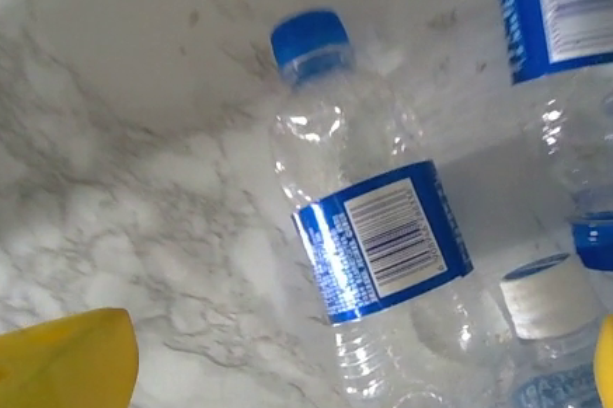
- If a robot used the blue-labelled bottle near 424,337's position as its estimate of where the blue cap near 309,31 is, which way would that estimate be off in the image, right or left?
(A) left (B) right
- (B) right
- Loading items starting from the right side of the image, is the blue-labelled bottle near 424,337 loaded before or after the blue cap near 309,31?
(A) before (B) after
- (A) before
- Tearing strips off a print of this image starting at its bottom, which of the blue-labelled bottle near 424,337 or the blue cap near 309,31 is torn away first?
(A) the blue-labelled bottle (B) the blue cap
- (A) the blue-labelled bottle
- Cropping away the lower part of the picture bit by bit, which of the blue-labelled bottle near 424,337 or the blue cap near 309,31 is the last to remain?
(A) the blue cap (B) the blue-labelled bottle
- (A) the blue cap
